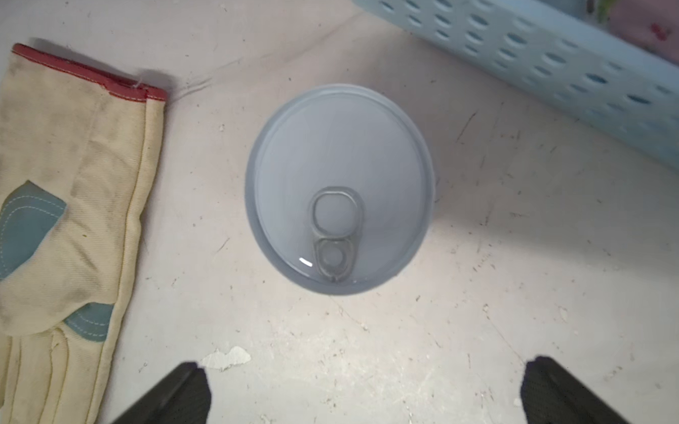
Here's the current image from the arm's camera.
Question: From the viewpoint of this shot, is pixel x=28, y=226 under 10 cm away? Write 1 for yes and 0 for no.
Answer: 0

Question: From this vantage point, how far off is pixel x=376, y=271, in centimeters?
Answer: I'd estimate 13.0 cm.

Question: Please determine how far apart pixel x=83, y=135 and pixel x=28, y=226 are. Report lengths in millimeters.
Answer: I'd say 71 mm.

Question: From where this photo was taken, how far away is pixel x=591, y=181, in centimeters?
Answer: It's about 15.9 cm away.

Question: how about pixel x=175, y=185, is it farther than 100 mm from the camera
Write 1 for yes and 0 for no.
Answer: 1

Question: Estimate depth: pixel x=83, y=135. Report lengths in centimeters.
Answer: Depth: 22.5 cm.

